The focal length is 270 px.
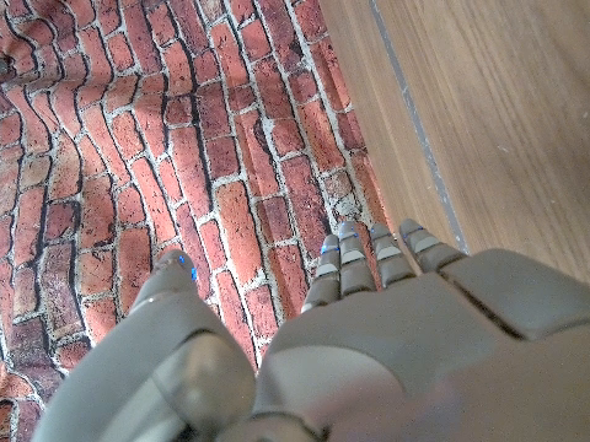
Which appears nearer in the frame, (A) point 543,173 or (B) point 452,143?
(A) point 543,173

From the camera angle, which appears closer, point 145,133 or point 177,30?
point 145,133

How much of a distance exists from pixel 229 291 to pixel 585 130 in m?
0.50

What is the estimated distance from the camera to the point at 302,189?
53.2 centimetres

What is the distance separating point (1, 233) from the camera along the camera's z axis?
63.6 cm

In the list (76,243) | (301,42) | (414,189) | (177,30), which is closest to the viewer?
(414,189)

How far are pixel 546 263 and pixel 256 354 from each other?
1.458 ft

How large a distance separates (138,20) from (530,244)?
94.2cm

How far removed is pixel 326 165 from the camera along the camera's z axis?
544 mm

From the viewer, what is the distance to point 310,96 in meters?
0.61

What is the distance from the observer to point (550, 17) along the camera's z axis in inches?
4.49

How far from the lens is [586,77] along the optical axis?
106 millimetres

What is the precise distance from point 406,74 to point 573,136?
0.19 m

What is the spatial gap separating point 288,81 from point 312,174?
241 millimetres

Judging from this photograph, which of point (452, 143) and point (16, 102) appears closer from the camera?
point (452, 143)

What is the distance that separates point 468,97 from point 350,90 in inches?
15.04

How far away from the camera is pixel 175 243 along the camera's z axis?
610 millimetres

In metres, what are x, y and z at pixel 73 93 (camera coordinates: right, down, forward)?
(-0.527, -0.279, 0.696)

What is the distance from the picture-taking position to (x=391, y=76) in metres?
0.31

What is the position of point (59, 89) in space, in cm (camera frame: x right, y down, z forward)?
(-57.5, -29.7, 71.7)

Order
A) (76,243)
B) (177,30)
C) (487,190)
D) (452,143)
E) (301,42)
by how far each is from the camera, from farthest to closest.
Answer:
(177,30)
(301,42)
(76,243)
(452,143)
(487,190)

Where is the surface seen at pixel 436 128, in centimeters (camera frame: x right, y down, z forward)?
(12.8, -7.6, 23.9)

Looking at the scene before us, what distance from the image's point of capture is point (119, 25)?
0.76 metres
